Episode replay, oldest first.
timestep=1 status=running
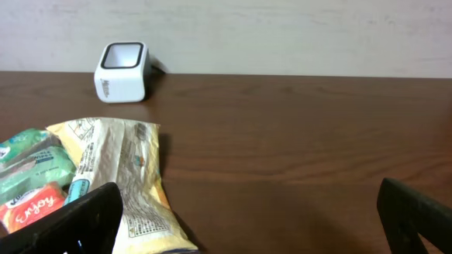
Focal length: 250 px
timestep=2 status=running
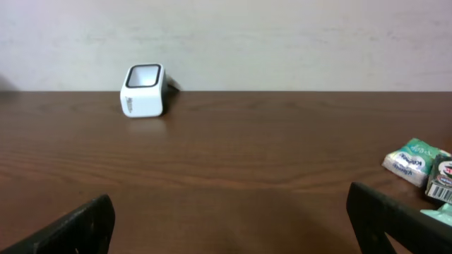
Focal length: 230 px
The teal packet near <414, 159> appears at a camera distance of 318 millimetres.
